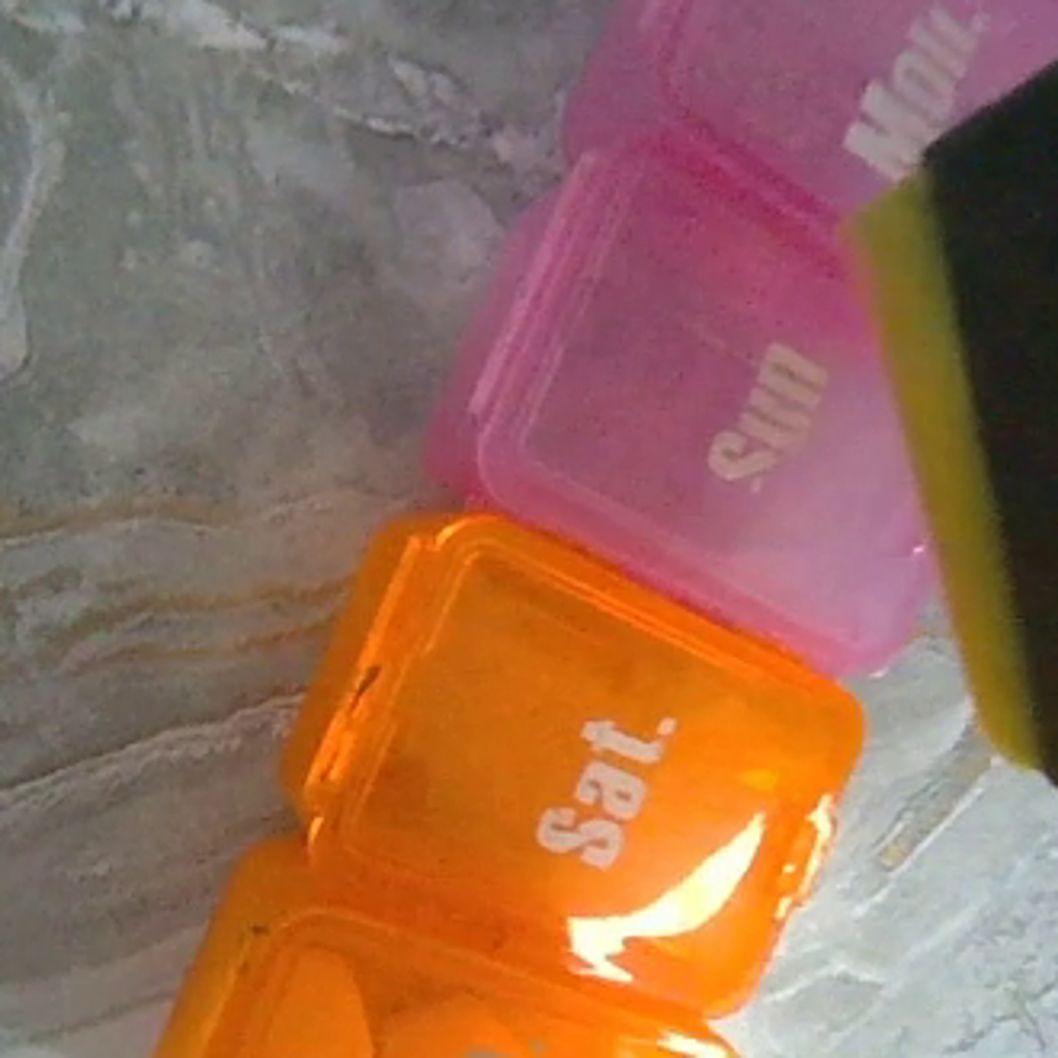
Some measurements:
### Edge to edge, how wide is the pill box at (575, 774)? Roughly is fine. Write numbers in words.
Thirty millimetres

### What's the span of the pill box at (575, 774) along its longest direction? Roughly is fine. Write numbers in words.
Forty-three millimetres

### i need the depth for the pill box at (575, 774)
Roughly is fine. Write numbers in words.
Ninety-three millimetres

